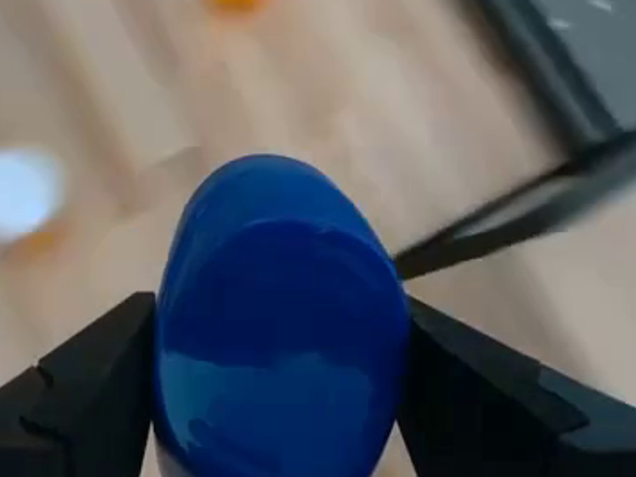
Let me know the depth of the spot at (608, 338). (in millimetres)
Around 455 millimetres
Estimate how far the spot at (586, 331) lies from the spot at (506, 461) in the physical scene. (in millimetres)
Around 413 millimetres
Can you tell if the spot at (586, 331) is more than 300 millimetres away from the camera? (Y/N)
Y
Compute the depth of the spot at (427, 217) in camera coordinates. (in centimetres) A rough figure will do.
Around 43 centimetres
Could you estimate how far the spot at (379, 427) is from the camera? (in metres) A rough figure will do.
Around 0.09 metres
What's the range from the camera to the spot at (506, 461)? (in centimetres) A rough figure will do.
Around 7 centimetres
